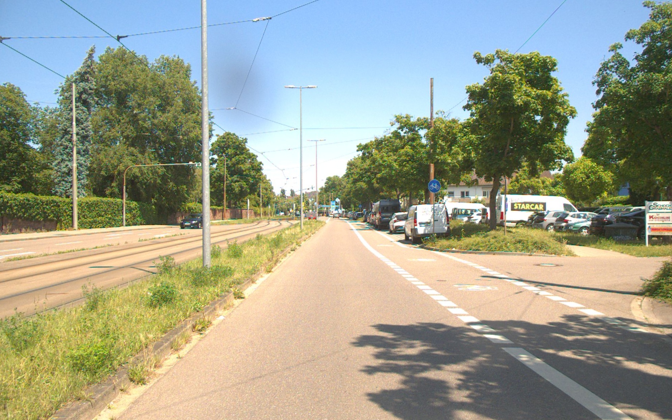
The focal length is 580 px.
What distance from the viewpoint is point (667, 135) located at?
2455cm

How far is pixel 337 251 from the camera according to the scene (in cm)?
2262

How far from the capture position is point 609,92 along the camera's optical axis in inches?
940

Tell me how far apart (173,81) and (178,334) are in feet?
190

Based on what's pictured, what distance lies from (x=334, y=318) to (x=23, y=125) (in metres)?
52.0

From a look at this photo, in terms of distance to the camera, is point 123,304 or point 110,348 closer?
point 110,348

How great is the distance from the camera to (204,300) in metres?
8.72

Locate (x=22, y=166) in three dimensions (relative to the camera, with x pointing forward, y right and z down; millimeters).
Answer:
(51316, -27451, -3637)

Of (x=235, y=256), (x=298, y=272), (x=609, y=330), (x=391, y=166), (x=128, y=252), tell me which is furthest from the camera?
(x=391, y=166)

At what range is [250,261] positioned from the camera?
1523 centimetres

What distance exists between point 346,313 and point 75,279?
825 centimetres

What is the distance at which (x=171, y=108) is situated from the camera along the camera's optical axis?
192ft

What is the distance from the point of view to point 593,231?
31.0 m

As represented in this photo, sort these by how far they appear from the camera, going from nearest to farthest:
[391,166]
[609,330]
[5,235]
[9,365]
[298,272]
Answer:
[9,365] < [609,330] < [298,272] < [5,235] < [391,166]

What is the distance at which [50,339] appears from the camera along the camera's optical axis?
20.1 ft

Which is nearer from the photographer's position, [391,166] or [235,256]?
[235,256]

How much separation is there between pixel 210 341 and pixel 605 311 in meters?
6.37

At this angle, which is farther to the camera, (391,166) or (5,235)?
(391,166)

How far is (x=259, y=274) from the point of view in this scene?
13.2m

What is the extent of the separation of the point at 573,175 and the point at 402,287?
52.7 m

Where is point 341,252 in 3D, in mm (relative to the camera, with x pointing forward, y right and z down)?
(21621, 193, 1521)

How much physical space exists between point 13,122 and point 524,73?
43.8 meters

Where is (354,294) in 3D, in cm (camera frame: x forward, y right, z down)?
(1094, 35, 151)
